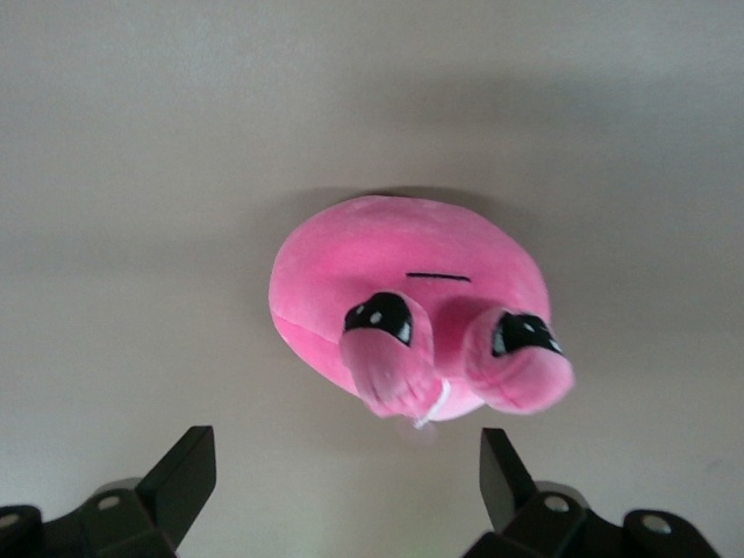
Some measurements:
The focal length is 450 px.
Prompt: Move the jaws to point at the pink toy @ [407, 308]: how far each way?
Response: right: 2.5 centimeters and up: 4.7 centimeters

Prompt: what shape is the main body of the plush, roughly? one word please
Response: oval

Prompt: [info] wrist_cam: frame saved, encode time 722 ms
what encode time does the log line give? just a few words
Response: 722 ms

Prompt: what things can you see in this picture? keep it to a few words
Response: a pink plush toy, black gripper fingers, a plain pale surface

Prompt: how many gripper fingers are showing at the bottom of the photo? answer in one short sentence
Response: there are two gripper fingers showing.

